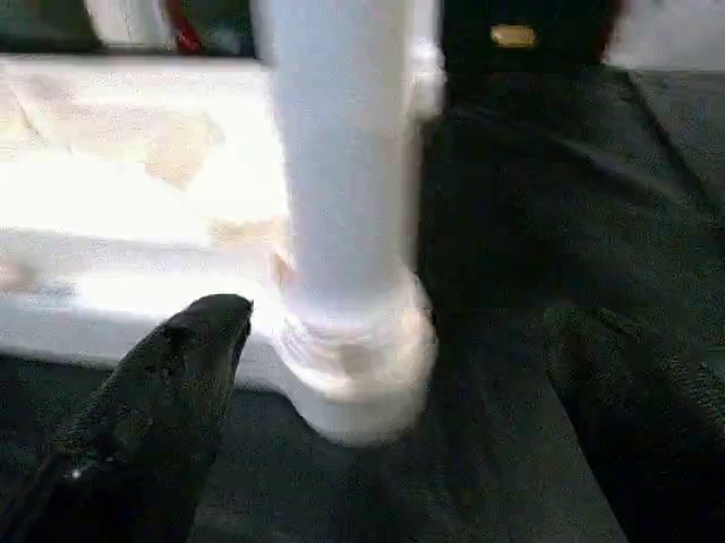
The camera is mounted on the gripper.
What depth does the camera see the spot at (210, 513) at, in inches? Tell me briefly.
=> 7.2 inches, roughly.
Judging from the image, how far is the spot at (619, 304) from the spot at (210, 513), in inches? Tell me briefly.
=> approx 9.6 inches
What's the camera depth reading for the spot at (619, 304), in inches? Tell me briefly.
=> Maybe 10.4 inches.
